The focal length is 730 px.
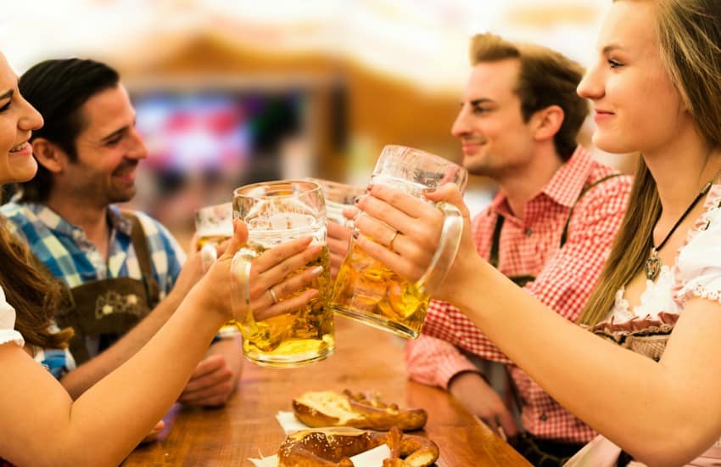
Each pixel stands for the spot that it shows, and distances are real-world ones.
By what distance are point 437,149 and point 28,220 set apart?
2.54 meters

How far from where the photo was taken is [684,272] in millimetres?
1108

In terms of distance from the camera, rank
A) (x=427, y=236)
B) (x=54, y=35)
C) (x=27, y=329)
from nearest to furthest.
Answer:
(x=427, y=236), (x=27, y=329), (x=54, y=35)

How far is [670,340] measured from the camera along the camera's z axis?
3.41ft

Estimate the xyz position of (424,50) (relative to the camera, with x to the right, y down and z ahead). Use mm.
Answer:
(351, -1001, 4012)

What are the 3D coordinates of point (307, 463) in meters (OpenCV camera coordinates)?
(-0.08, 0.32, 1.04)

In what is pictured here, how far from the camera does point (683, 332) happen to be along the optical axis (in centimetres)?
102

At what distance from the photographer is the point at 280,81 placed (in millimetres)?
4137

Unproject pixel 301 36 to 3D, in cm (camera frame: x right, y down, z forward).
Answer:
(-33, -110, 411)

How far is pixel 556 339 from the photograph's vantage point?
3.32ft

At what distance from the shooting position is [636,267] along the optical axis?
4.56 ft

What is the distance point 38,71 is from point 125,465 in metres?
1.09

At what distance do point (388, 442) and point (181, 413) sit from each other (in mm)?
507

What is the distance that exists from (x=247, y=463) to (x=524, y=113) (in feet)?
5.00

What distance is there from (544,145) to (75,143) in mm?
1369

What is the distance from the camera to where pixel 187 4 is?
3.93m

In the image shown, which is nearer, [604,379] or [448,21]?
[604,379]

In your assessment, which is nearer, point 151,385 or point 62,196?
point 151,385

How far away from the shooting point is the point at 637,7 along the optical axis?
125cm

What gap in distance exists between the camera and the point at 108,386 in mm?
1036

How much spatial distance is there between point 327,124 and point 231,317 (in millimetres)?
3228

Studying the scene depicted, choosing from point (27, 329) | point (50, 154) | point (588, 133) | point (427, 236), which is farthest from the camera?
point (588, 133)
